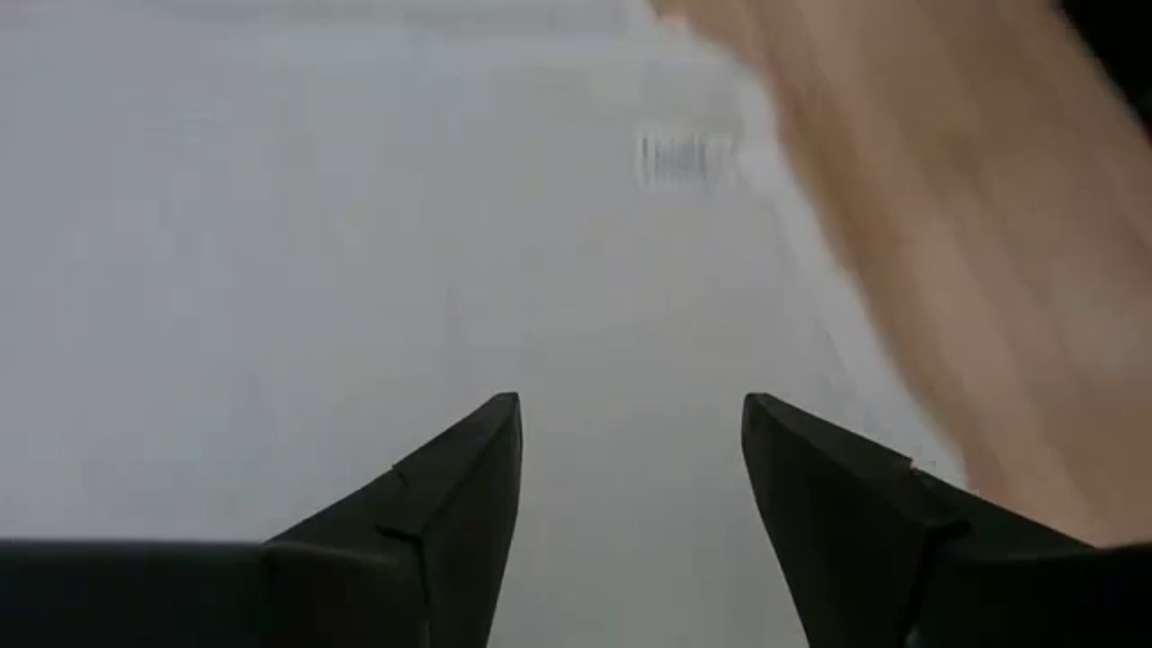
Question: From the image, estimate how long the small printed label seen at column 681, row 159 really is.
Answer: 3.5 centimeters

